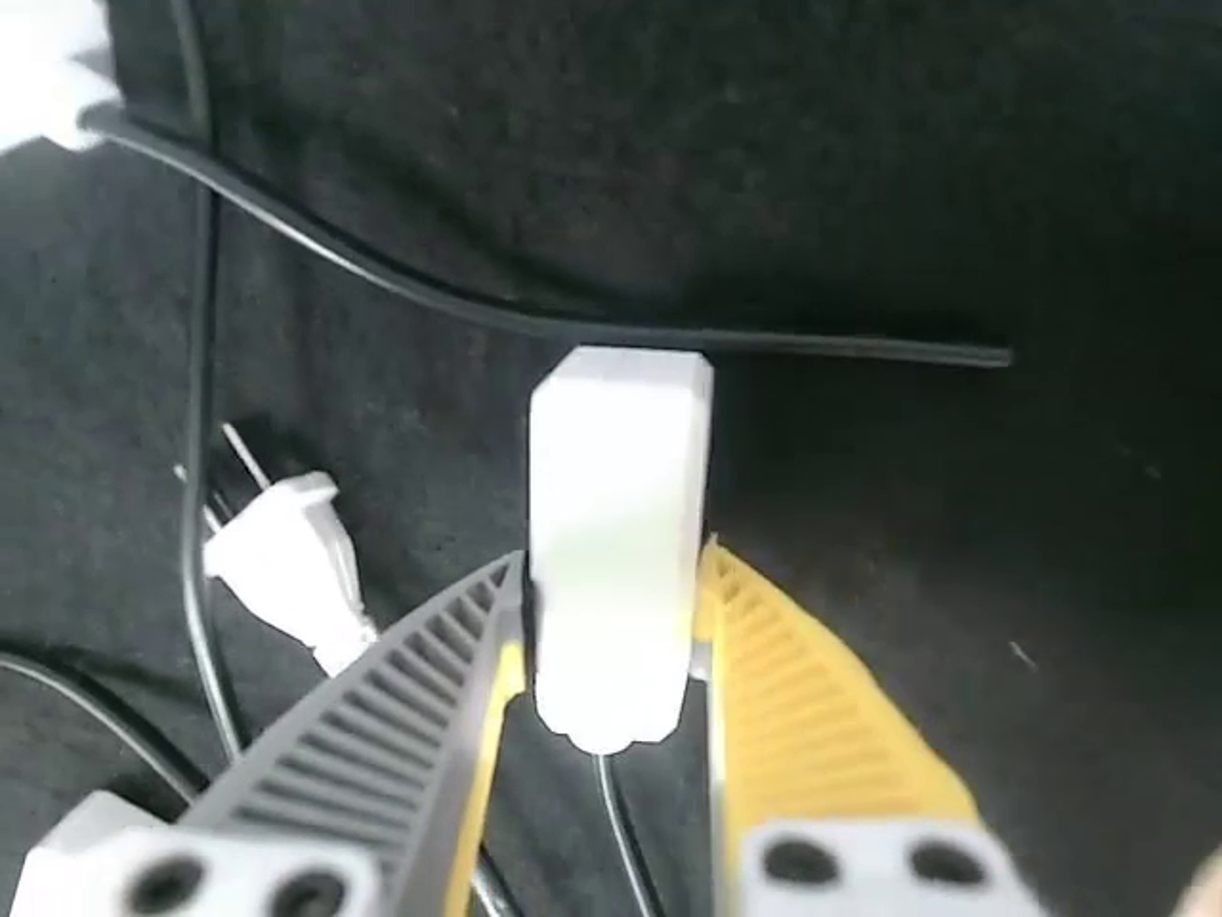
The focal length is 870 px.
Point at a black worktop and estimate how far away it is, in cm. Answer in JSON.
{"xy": [993, 172], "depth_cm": 11.5}
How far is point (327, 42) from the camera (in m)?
0.132
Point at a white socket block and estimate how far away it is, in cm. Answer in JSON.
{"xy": [615, 480], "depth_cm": 10.9}
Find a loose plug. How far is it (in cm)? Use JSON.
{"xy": [287, 554], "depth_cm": 14.4}
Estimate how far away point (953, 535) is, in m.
0.130
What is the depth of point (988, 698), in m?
0.135
